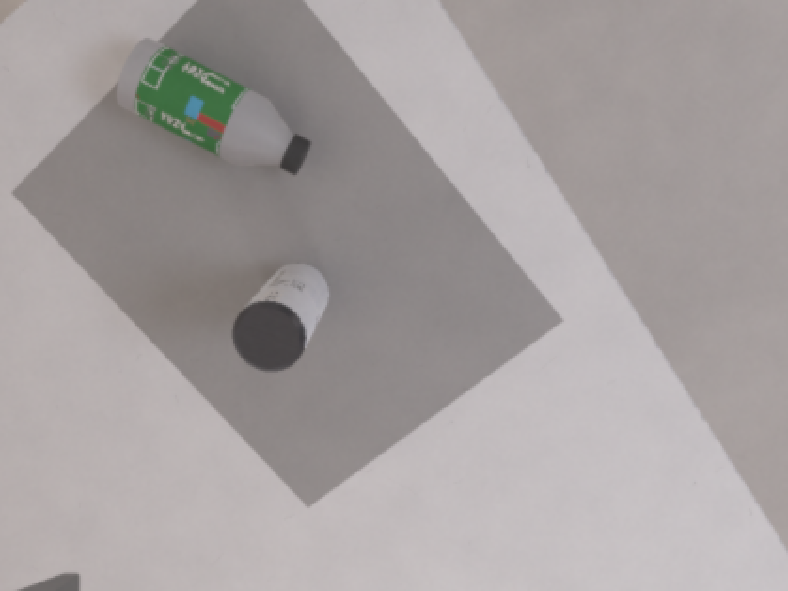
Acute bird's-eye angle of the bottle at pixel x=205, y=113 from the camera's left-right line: 27°
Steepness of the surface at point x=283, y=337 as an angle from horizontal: 0°
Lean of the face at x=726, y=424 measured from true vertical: 90°
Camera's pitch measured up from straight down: 15°
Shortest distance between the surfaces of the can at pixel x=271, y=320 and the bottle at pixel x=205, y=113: 8 cm
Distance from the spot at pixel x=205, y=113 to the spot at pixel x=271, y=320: 17 cm
